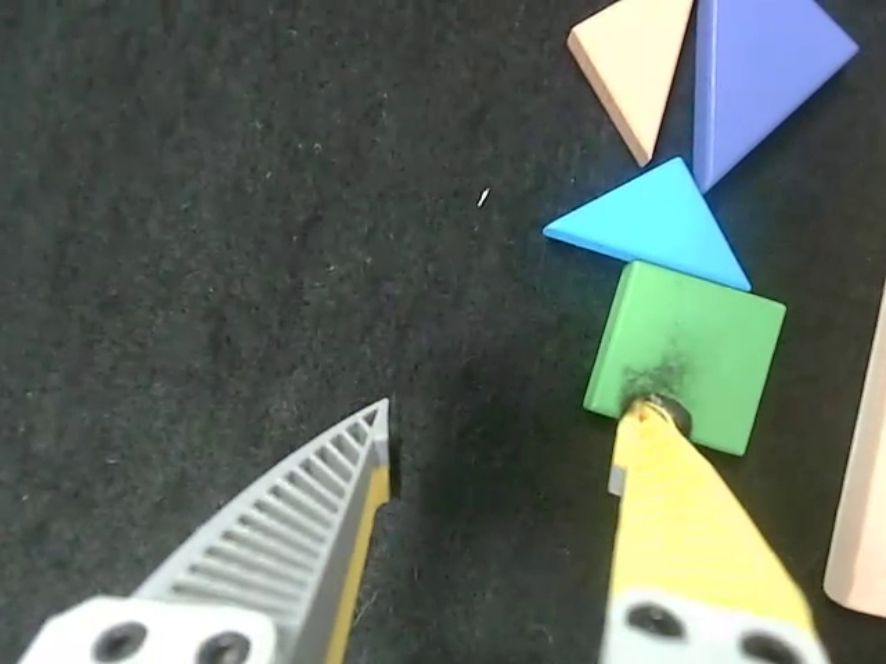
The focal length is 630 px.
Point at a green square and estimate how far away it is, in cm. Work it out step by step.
Location: (690, 352)
Edges: (604, 332), (766, 381)
Span in pixels = sqrt((766 - 604)^2 + (381 - 332)^2) = 169 px
Actual span: about 3.5 cm
Distance from the camera = focal length * actual span / span in pixels = 630 * 3.5 / 169 = 13.0 cm
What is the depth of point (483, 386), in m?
0.14
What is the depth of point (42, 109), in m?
0.15
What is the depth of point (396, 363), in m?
0.14
